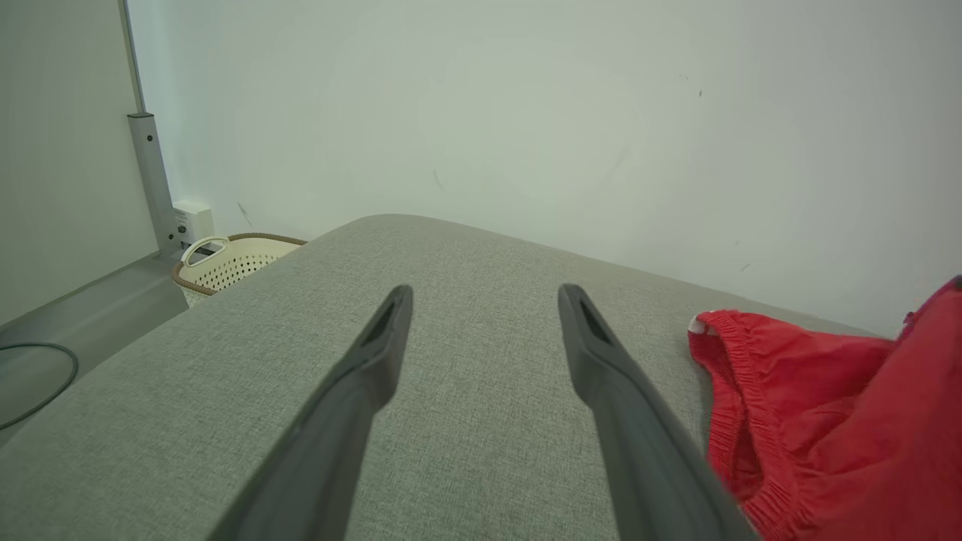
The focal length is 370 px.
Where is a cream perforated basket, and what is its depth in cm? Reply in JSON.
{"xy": [252, 250], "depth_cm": 78.6}
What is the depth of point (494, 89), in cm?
58.2
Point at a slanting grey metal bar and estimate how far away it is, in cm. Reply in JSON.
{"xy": [141, 119], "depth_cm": 66.9}
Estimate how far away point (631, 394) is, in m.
0.07
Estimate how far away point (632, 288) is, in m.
0.40
